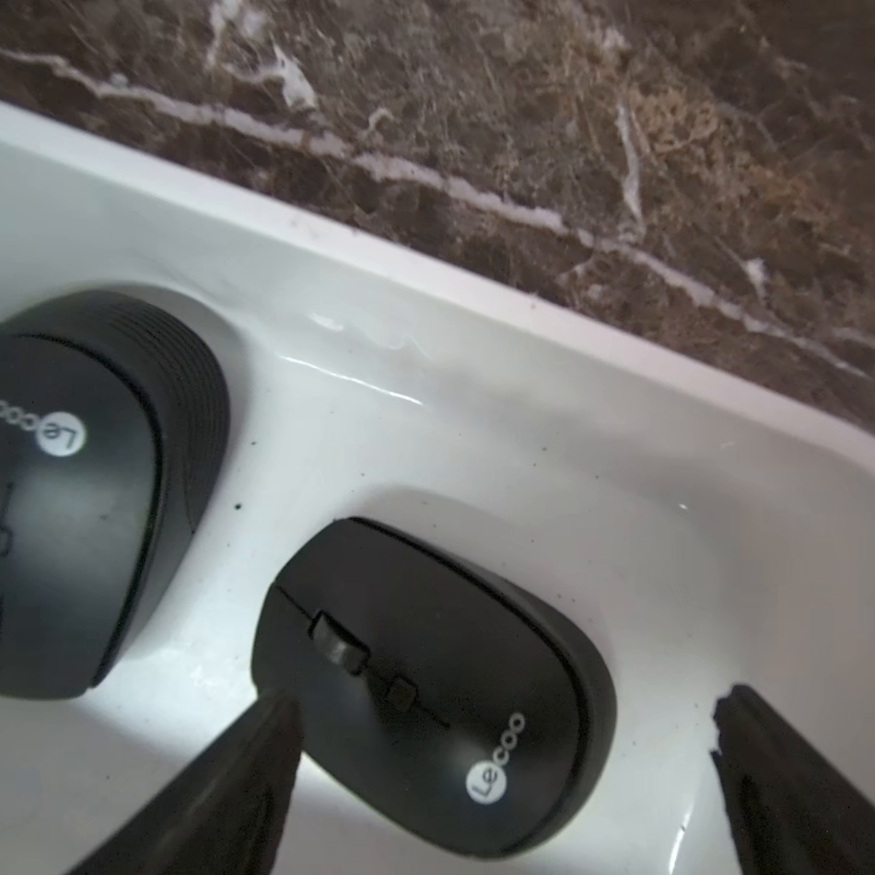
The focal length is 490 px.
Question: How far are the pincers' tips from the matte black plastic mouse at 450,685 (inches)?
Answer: 1.0

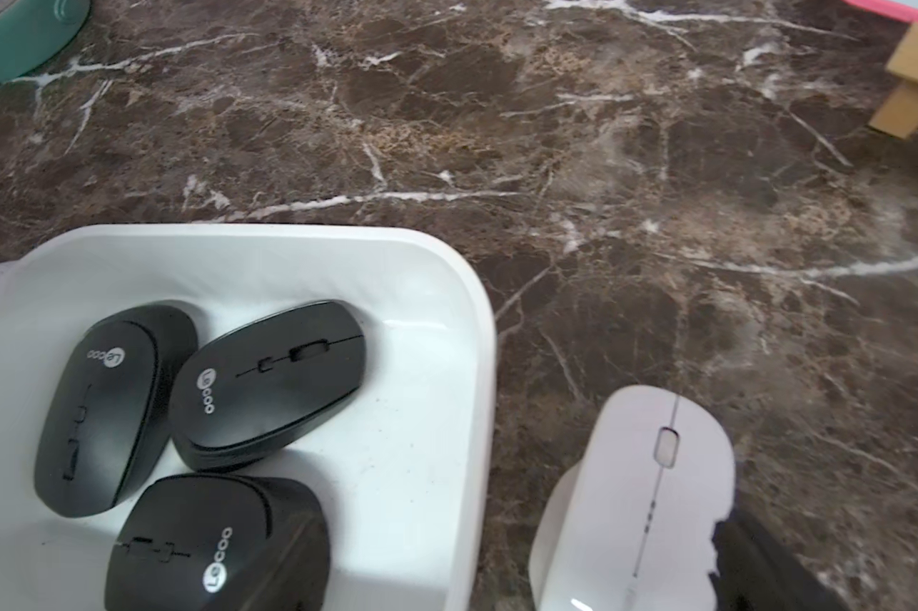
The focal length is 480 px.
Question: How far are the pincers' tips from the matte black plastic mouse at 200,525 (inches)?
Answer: 6.7

